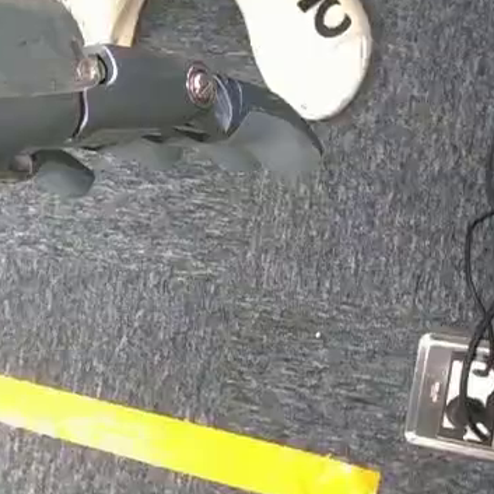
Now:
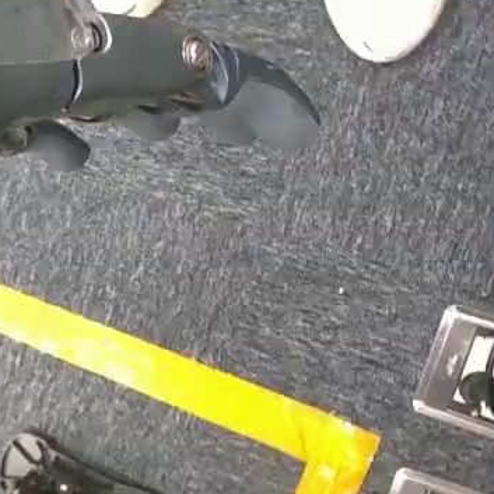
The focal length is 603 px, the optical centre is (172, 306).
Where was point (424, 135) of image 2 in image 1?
[371, 178]
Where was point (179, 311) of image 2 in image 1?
[167, 375]
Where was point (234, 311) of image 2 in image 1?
[219, 368]
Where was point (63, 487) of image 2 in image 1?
out of view
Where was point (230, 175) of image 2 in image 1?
[196, 240]
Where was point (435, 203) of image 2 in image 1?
[392, 240]
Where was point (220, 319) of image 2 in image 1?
[207, 378]
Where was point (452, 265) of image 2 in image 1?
[418, 295]
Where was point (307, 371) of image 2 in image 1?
[298, 417]
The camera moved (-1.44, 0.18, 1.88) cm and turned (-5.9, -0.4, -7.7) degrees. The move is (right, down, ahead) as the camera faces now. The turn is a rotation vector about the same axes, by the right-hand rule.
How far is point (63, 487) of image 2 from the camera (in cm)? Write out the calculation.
Same point in image 1: out of view, so can't triangulate
Depth by eye ≈ 62.8 cm
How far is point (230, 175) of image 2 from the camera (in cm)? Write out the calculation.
Same point in image 1: (196, 240)
Lens distortion: small
With the camera's turn undone = (196, 240) rotated by (5.9, 0.4, 7.7) degrees = (214, 181)
Parallax in x = 214 − 230 = -16 px
Pixels from centre = 214 − 172 = 42 px
Depth = (focal length × move right − pixels from centre × move ahead) / parallax = (603 × (-1.44) − 42 × 1.88) / (-16) = (-868.32 − 78.96) / (-16) = -947.28 / (-16) = 59.2 cm
